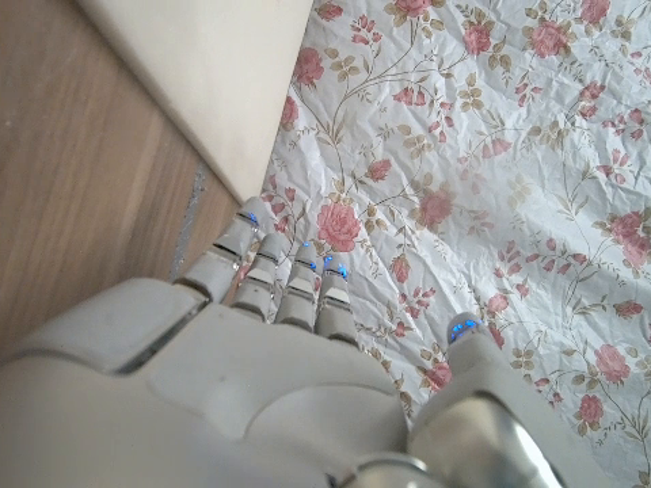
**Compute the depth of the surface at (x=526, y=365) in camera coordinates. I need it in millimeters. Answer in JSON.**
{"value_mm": 533}

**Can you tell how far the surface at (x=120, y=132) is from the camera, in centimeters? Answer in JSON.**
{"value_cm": 15.3}

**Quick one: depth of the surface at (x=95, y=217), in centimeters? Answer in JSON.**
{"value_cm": 15.0}

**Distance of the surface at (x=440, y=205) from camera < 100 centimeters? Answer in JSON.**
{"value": true}

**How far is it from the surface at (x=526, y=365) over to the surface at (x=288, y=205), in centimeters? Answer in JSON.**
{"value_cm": 49.3}

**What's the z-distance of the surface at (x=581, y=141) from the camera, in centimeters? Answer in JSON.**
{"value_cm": 54.7}

